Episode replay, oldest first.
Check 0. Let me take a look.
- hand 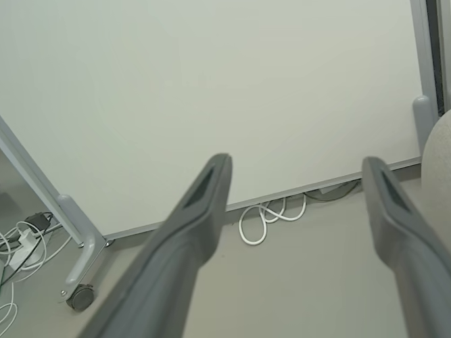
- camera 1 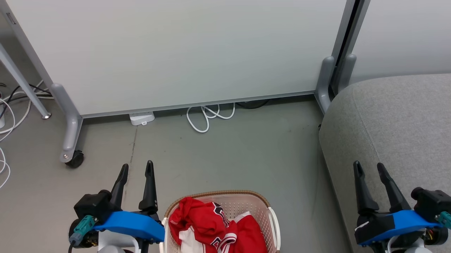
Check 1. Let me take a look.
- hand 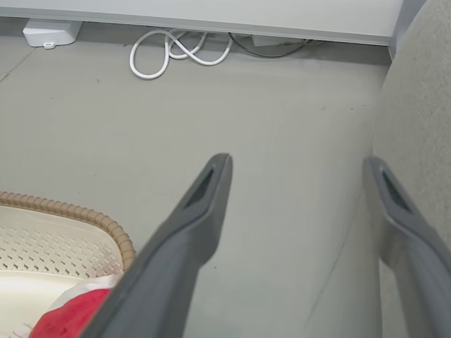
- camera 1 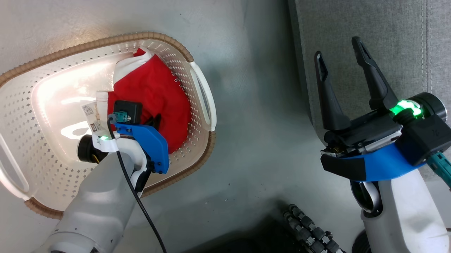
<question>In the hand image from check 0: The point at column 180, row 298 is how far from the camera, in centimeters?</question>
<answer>Roughly 7.5 cm from the viewpoint.</answer>
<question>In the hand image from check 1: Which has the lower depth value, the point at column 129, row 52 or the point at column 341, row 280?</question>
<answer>Pretty sure it's the point at column 341, row 280.</answer>
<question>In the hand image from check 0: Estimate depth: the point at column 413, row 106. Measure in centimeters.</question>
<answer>It's 67.7 cm away.</answer>
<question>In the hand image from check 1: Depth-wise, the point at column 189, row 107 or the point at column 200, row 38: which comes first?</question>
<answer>The nearer one is the point at column 189, row 107.</answer>
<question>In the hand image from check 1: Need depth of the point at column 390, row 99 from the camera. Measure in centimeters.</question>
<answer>31.6 cm.</answer>
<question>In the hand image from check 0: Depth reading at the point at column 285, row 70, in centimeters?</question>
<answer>69.3 cm from the camera.</answer>
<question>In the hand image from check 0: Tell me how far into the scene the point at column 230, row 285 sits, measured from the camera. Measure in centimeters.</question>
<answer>The depth is 80.2 cm.</answer>
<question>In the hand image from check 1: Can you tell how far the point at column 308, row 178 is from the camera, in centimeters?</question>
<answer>Around 49.8 cm.</answer>
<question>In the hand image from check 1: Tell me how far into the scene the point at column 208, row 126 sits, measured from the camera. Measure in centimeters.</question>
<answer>58.2 cm.</answer>
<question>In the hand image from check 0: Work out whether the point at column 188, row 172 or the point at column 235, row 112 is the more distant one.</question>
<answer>The point at column 188, row 172, it's more distant.</answer>
